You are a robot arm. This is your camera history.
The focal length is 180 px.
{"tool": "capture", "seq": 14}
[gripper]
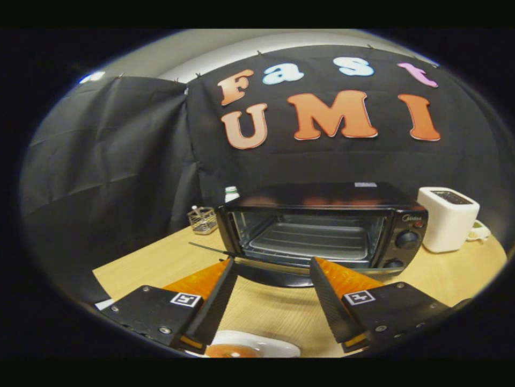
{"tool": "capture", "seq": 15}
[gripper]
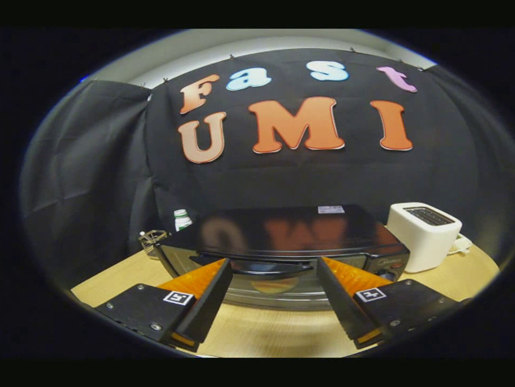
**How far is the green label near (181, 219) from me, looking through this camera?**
Approximately 0.527 metres.

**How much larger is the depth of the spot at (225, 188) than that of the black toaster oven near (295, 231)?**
It's 0.591 metres farther away.

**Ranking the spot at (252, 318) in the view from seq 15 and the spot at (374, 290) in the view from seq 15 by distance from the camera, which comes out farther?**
The spot at (252, 318) in the view from seq 15 is deeper.

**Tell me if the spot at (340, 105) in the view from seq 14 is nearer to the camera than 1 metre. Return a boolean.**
true

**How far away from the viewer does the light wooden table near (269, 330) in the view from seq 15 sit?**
It's roughly 0.222 metres from the lens.

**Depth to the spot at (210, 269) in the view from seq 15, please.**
0.131 metres.

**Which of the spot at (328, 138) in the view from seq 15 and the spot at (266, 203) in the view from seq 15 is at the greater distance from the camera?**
It would be the spot at (266, 203) in the view from seq 15.

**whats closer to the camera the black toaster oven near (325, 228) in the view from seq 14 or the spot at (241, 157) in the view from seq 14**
The black toaster oven near (325, 228) in the view from seq 14 is nearer the lens.

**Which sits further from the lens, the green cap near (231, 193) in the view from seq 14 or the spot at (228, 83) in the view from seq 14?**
It's the spot at (228, 83) in the view from seq 14.

